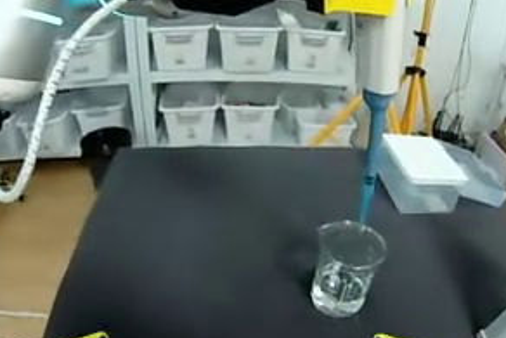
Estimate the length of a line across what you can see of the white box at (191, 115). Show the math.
True size: about 26.6 cm
Opposite edges: (163, 115), (215, 115)
Size in pixels = 215 - 163 = 52 px
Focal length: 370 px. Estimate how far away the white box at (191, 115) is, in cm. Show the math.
Depth = focal length * true size / size in pixels = 370 * 26.6 / 52 = 189.3 cm
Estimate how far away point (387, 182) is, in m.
0.545
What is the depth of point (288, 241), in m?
0.453
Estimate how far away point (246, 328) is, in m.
0.352
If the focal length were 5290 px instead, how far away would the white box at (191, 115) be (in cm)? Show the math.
Depth = focal length * true size / size in pixels = 5290 * 26.6 / 52 = 2706.0 cm
